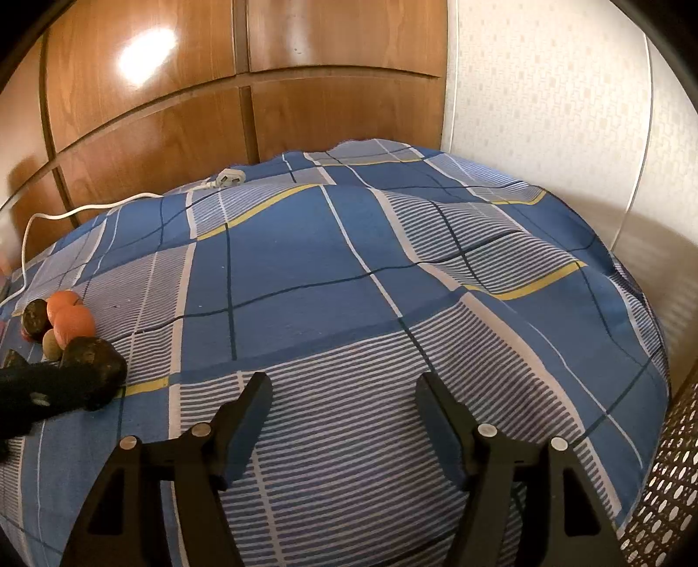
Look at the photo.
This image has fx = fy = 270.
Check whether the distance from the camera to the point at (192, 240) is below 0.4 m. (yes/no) yes
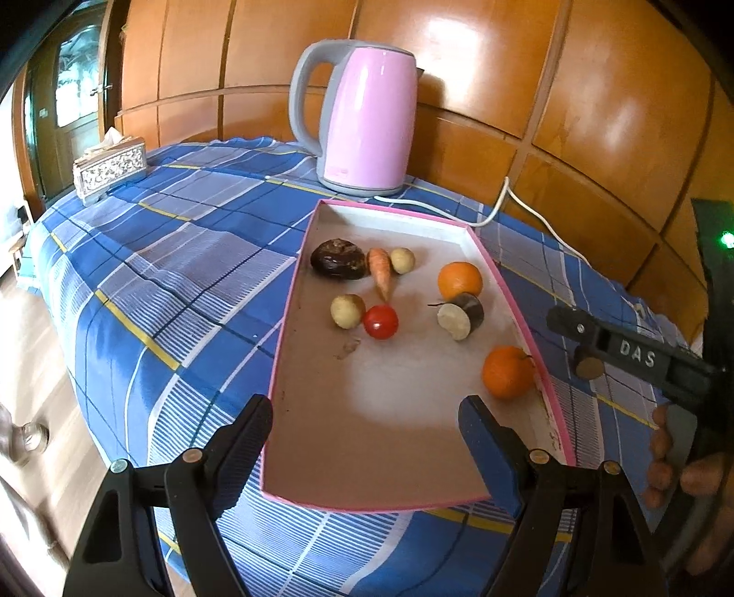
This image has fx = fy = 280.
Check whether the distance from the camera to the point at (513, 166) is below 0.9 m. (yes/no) yes
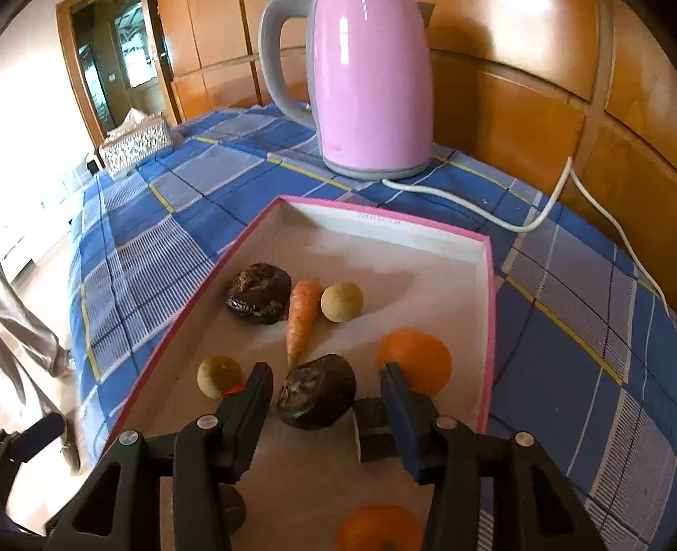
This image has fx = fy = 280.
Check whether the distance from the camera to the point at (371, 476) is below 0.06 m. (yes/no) no
